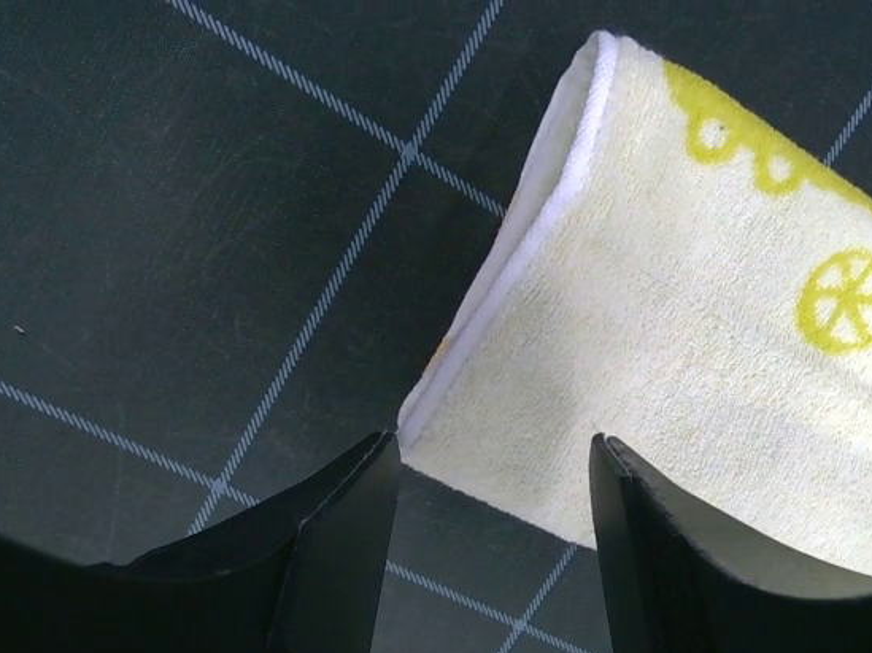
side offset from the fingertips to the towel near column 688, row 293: Right: 0.05 meters.
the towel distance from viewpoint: 0.16 meters.
